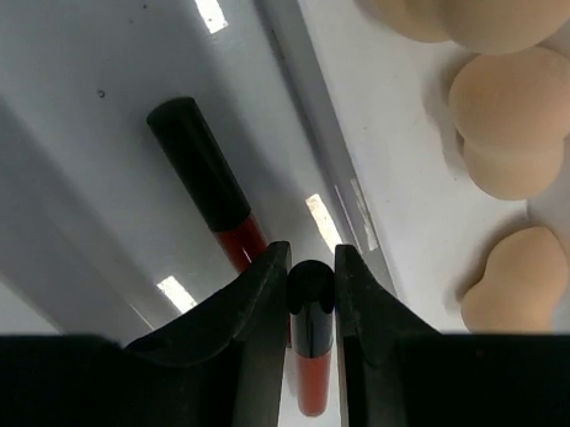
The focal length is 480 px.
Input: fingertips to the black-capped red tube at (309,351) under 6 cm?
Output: Yep.
